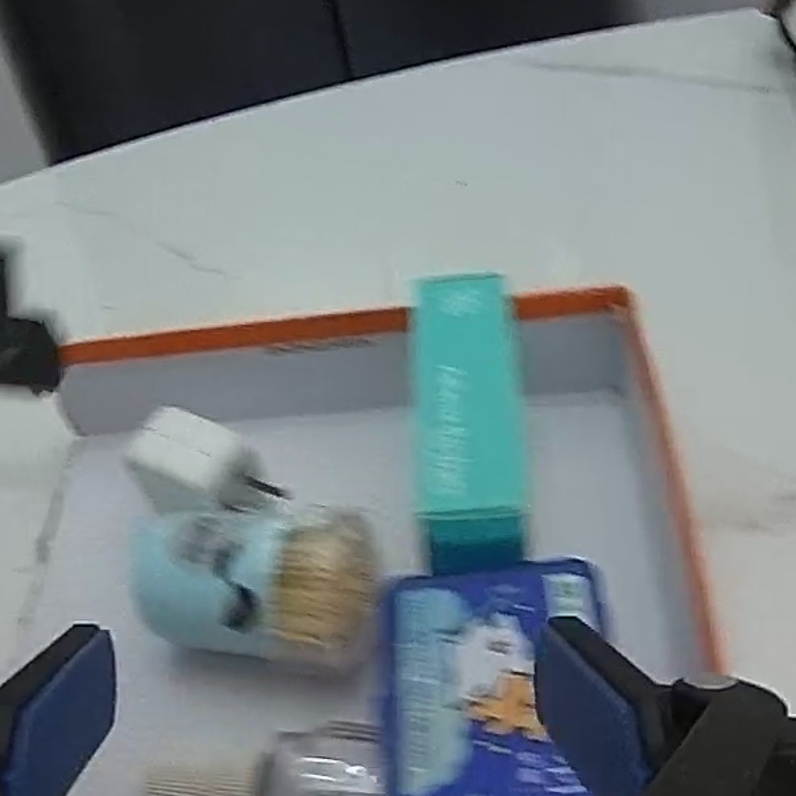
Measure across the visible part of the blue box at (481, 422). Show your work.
Physical span ≈ 3.1 cm
Edge pixels: (415, 426), (523, 421)
Apparent span = √((523 - 415)² + (426 - 421)²) = 108 px
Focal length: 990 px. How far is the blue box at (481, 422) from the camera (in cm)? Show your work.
Depth = focal length × physical span / apparent span = 990 × 3.1 / 108 = 28.4 cm
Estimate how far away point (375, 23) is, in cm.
133.7
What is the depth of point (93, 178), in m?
0.578
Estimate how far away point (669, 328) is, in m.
0.394
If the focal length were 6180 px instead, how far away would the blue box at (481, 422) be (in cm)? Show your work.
Depth = focal length × physical span / apparent span = 6180 × 3.1 / 108 = 177.4 cm
